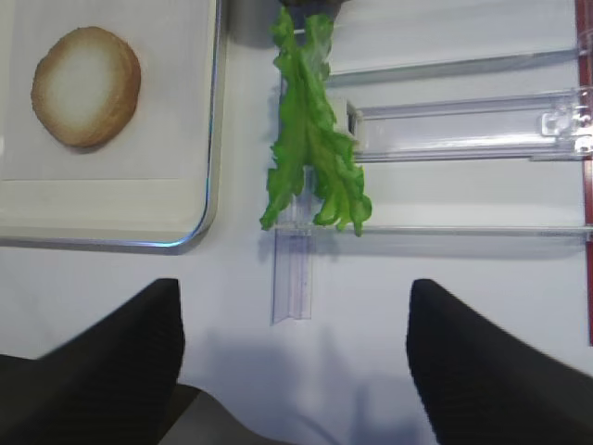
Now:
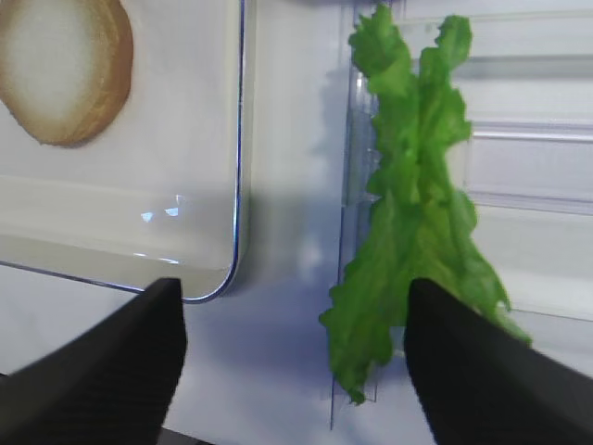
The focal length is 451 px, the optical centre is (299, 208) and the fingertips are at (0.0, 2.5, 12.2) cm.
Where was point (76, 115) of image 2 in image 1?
[95, 122]
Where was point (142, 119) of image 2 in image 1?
[143, 127]
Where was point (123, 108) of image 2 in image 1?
[130, 121]
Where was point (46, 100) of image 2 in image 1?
[74, 114]
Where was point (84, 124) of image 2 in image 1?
[101, 129]
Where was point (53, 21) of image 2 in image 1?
[85, 61]
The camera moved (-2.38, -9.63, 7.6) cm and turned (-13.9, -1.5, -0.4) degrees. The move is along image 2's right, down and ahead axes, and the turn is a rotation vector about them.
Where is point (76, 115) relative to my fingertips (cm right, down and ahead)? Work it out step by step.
Same point in image 1: (95, 122)
Lens distortion: small
Corrected for the turn = (95, 122) rotated by (13.9, 1.5, 0.4) degrees = (94, 1)
Parallax in y = 1 - 115 = -114 px
Pixels from centre = 1 - 208 = -207 px
Depth = (focal length * move down - pixels from centre * move ahead) / parallax = (451 * (-9.63) - (-207) * 7.6) / (-114) = (-4343.13 - (-1573.2)) / (-114) = -2769.93 / (-114) = 24.3 cm
Right of the camera = (x - centre x) * depth / focal length = (76 - 299) * 24.3 / 451 = -12.0 cm
Down from the camera = (y - centre y) * depth / focal length = (115 - 208) * 24.3 / 451 = -5.0 cm
Offset = (right, down, depth) - fingertips = (-12.0, -5.0, 24.3) - (0.0, 2.5, 12.2) = (-12.0, -7.5, 12.1) cm
Would closing now pinch that exact spot? no
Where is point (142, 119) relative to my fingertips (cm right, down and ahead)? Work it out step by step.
Same point in image 1: (143, 127)
Lens distortion: small
Corrected for the turn = (143, 127) rotated by (13.9, 1.5, 0.4) degrees = (146, 7)
Parallax in y = 7 - 119 = -112 px
Pixels from centre = 7 - 208 = -201 px
Depth = (focal length * move down - pixels from centre * move ahead) / parallax = (451 * (-9.63) - (-201) * 7.6) / (-112) = (-4343.13 - (-1527.6)) / (-112) = -2815.53 / (-112) = 25.1 cm
Right of the camera = (x - centre x) * depth / focal length = (142 - 299) * 25.1 / 451 = -8.7 cm
Down from the camera = (y - centre y) * depth / focal length = (119 - 208) * 25.1 / 451 = -5.0 cm
Offset = (right, down, depth) - fingertips = (-8.7, -5.0, 25.1) - (0.0, 2.5, 12.2) = (-8.7, -7.5, 12.9) cm
Would closing now pinch that exact spot? no
